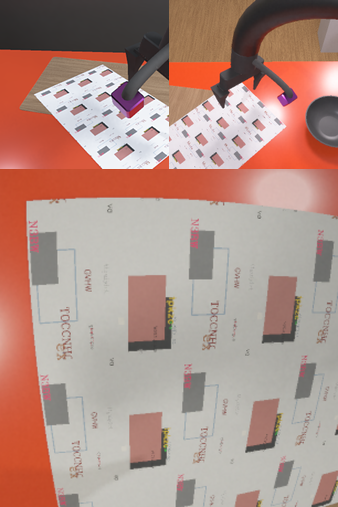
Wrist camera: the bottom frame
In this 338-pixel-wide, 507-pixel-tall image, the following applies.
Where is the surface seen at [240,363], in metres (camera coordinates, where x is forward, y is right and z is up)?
(0.190, 0.037, -0.013)

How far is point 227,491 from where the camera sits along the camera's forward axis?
0.219 meters

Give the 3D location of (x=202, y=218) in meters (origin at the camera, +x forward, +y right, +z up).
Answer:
(0.160, 0.015, 0.053)

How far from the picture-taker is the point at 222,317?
0.179 meters

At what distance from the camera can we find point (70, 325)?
160 mm

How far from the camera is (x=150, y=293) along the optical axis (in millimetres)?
166

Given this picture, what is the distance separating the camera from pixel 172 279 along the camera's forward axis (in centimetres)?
16.6

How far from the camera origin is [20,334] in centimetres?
15.7

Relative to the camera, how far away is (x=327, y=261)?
184 millimetres

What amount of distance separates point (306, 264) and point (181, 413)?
101 millimetres

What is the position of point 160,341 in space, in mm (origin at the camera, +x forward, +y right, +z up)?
(174, -4, -2)

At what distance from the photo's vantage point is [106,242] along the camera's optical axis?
0.153m

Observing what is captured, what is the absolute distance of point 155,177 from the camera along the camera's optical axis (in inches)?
5.92
